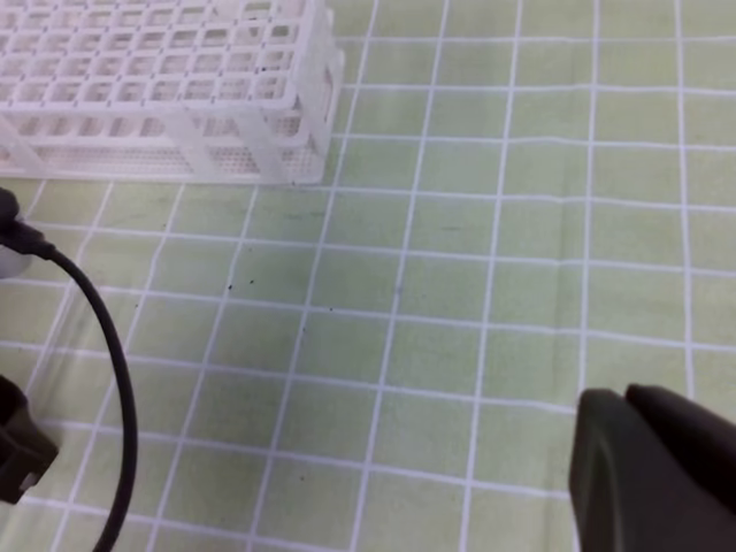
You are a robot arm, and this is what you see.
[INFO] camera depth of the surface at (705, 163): 14.8 in.
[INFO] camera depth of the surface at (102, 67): 15.5 in.
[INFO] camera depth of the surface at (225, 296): 15.3 in.
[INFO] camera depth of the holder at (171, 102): 14.5 in.
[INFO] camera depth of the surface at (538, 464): 12.6 in.
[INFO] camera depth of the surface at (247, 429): 13.8 in.
